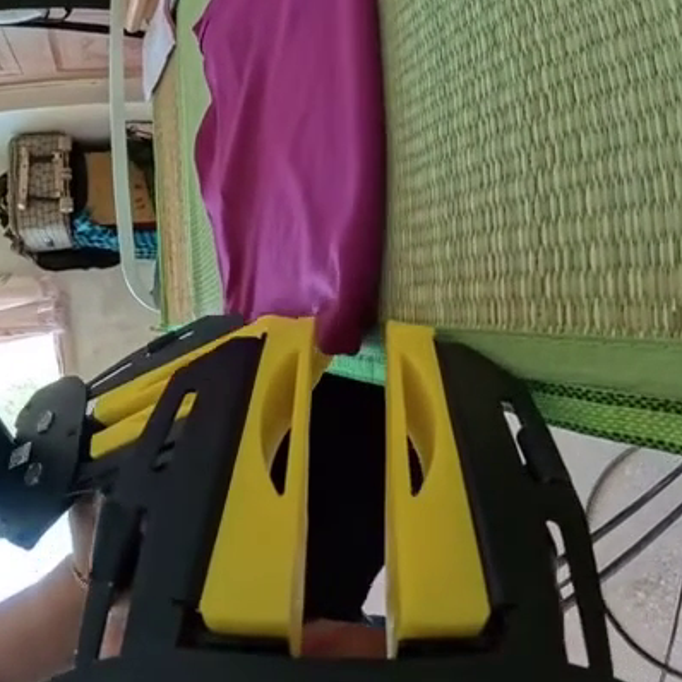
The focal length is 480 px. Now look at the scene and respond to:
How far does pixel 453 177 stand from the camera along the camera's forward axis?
15.9 cm

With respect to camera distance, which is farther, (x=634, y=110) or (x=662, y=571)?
(x=662, y=571)

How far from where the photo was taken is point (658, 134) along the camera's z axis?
9.1 cm

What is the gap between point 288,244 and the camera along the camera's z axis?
0.896 feet

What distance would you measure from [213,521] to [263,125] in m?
0.30

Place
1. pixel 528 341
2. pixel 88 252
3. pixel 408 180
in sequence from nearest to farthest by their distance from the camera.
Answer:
1. pixel 528 341
2. pixel 408 180
3. pixel 88 252

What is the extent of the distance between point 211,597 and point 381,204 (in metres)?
0.17

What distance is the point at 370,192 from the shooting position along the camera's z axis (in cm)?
19.7

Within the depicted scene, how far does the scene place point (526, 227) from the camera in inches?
5.15

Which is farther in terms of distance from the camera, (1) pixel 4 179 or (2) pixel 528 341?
(1) pixel 4 179

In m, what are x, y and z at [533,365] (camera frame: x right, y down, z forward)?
(0.057, 0.007, 0.135)

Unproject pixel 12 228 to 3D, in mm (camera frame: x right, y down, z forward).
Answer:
(-1523, -522, 1885)

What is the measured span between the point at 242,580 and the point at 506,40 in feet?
0.52

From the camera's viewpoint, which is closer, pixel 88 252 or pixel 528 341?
pixel 528 341

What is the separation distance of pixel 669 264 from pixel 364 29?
171mm

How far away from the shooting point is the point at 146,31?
2.693 feet

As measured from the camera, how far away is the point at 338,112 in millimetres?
211

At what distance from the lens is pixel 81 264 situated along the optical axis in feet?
7.91

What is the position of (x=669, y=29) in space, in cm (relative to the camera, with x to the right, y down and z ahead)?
(7.6, -7.2, 8.1)

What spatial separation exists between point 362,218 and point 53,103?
212.1 cm

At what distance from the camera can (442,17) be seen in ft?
0.50

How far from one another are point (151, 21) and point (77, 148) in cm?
154.0

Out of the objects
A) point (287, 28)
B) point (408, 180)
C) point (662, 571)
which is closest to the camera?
point (408, 180)
